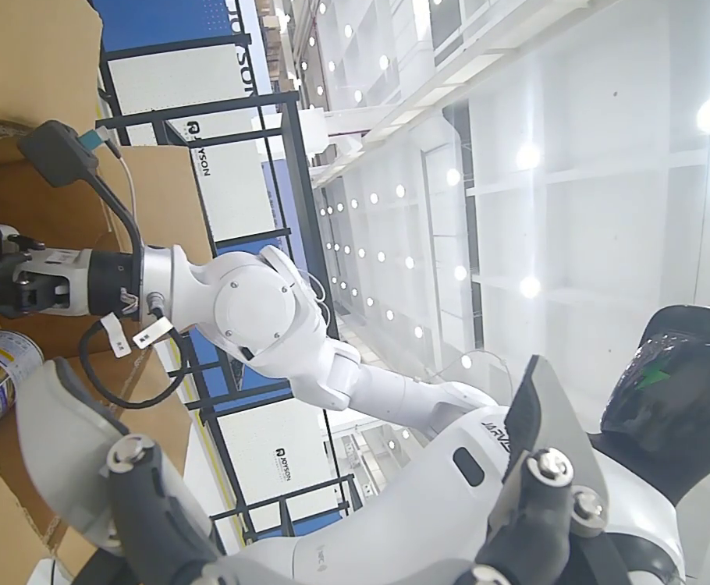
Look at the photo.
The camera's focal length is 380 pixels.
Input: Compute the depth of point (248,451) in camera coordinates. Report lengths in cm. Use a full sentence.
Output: The distance from the camera to point (248,451) is 342 centimeters.
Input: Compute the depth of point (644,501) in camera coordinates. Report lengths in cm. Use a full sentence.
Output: The distance from the camera to point (644,501) is 38 centimeters.
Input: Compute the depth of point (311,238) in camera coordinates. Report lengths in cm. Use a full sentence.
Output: The distance from the camera to point (311,238) is 113 centimeters.
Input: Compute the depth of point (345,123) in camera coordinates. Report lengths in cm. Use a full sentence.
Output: The distance from the camera to point (345,123) is 591 centimeters.
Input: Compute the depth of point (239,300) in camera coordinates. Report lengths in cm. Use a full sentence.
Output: The distance from the camera to point (239,300) is 32 centimeters.
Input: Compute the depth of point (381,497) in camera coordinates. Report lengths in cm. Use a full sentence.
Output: The distance from the camera to point (381,497) is 51 centimeters.
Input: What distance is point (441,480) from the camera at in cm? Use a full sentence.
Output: Point (441,480) lies at roughly 45 centimeters from the camera.
